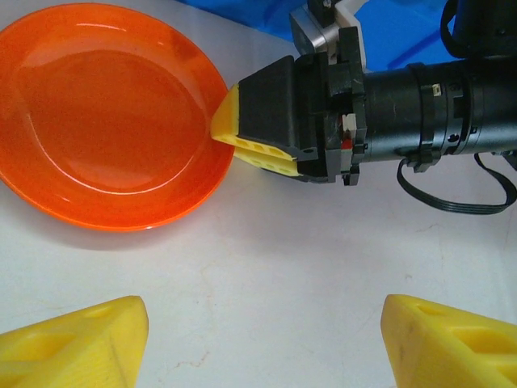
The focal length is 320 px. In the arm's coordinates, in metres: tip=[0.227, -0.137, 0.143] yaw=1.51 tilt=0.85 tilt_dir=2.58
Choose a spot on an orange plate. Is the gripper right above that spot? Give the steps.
Orange plate: at (110, 97)
Spot straight below the gripper: (168, 296)
Error right in the image ≈ -0.049 m
Error up in the image ≈ 0.124 m
Image right, in the arm's axes = (cos(yaw), sin(yaw)) = (cos(1.51), sin(1.51)) = (0.061, 0.998)
Image up, in the arm's axes = (-sin(yaw), cos(yaw)) = (-0.998, 0.061)
Move = error right · image right + error up · image up = -0.049 · (0.061, 0.998) + 0.124 · (-0.998, 0.061) = (-0.127, -0.041) m
Target = tip + move = (0.227, -0.137) + (-0.127, -0.041) = (0.100, -0.178) m
Distance to move = √((-0.127)² + (-0.041)²) = 0.133 m
Lined up (within 0.02 m)? 0.133 ≥ 0.02, so no
